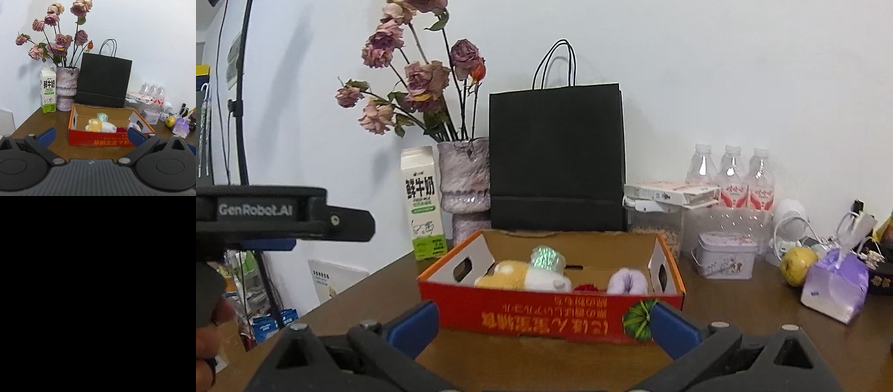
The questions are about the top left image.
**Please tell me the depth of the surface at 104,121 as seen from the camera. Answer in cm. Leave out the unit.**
47.5

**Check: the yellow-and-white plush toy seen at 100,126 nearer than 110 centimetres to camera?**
yes

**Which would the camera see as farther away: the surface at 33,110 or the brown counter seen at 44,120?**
surface at 33,110

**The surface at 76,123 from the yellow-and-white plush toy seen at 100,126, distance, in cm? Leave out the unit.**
12.8

